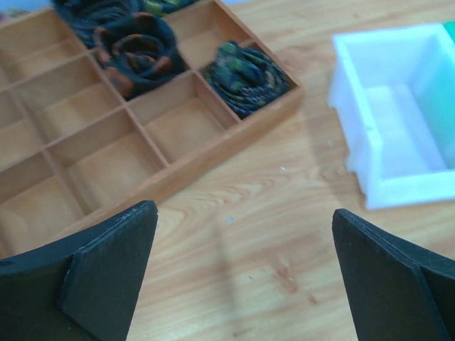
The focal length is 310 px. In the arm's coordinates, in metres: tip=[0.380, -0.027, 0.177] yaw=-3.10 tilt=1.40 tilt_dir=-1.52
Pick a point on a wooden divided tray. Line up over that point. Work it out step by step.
Wooden divided tray: at (58, 152)
Where the gripper would land: (259, 280)
Gap right in the picture: about -0.191 m
Gap up in the picture: about 0.105 m
Picture right, in the arm's axes = (cos(yaw), sin(yaw)) = (cos(-3.10), sin(-3.10)) = (-0.999, -0.042)
Picture up, in the arm's axes = (-sin(yaw), cos(yaw)) = (0.042, -0.999)
Move = gap right * picture right + gap up * picture up = -0.191 * (-0.999, -0.042) + 0.105 * (0.042, -0.999) = (0.195, -0.097) m
New position = tip + move = (0.380, -0.027) + (0.195, -0.097) = (0.575, -0.124) m
Length of the move = sqrt(0.195^2 + (-0.097)^2) = 0.218 m
Lined up already (within 0.02 m)? 0.218 >= 0.02, so no
